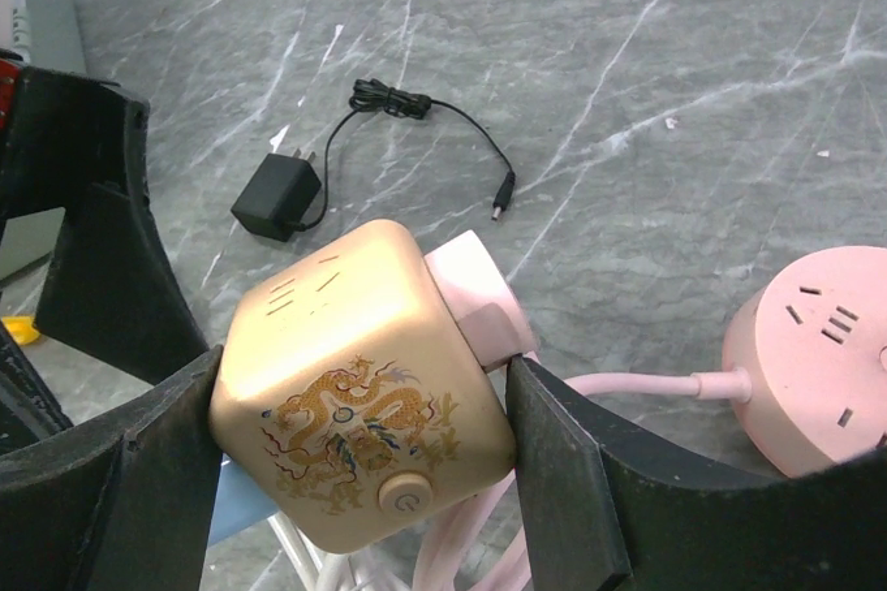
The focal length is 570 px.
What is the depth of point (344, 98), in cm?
41.6
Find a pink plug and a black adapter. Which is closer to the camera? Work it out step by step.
Pink plug: pixel (482, 301), depth ≈ 13.5 cm
Black adapter: pixel (276, 195), depth ≈ 34.8 cm
Compare the depths: 13.5 < 34.8
Answer: pink plug
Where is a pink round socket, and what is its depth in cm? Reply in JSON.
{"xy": [840, 348], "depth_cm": 20.5}
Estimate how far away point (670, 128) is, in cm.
32.4
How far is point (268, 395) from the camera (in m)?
0.11
